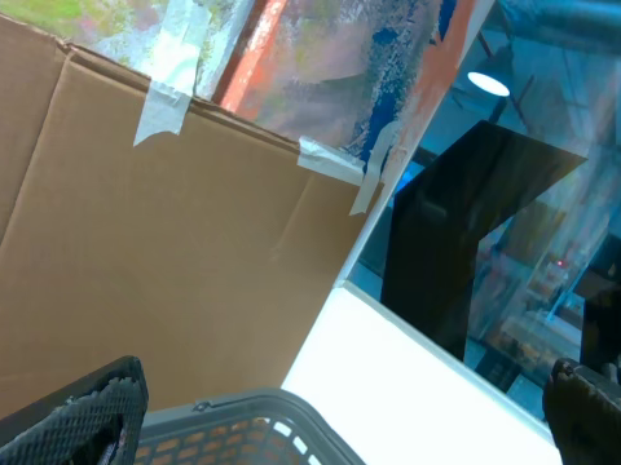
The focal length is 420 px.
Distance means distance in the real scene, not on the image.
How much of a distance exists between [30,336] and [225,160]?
306 millimetres

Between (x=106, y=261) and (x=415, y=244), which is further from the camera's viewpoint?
(x=415, y=244)

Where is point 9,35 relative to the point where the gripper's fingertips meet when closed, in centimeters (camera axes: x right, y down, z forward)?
(-25.6, -19.8, 27.2)

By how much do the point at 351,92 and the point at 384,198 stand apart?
275mm

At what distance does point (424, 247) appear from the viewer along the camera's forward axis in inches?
32.97

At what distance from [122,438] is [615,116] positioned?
0.81 m

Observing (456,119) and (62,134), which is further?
(456,119)

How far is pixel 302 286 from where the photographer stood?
2.710 ft

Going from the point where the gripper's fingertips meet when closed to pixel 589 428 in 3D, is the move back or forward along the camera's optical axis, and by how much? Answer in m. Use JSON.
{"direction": "back", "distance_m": 0.019}

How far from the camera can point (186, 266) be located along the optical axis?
60.7cm

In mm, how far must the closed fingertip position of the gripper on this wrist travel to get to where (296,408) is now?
539

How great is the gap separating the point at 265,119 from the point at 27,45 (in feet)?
0.91

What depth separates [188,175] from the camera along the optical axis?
0.54 m

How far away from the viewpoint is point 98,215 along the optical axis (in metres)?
0.49

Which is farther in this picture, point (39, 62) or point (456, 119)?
point (456, 119)

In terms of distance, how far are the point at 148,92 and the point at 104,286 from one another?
0.791 ft

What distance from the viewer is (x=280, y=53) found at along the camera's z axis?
0.55 metres

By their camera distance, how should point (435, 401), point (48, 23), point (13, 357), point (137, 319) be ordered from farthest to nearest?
point (435, 401) → point (137, 319) → point (13, 357) → point (48, 23)

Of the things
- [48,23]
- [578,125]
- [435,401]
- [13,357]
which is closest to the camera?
[48,23]

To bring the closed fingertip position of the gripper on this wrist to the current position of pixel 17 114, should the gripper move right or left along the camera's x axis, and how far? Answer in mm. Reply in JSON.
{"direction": "left", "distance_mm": 268}

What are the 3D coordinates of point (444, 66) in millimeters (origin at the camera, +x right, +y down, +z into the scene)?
(263, -326, 804)

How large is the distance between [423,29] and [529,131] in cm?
26.5

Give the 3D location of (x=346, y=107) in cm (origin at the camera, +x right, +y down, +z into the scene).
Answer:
(5.9, -20.2, 67.8)

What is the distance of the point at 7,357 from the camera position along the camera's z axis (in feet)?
1.62

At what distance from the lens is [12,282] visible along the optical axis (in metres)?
0.46

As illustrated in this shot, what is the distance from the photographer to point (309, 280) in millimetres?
836

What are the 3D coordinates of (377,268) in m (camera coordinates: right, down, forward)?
(0.145, 0.077, 0.901)
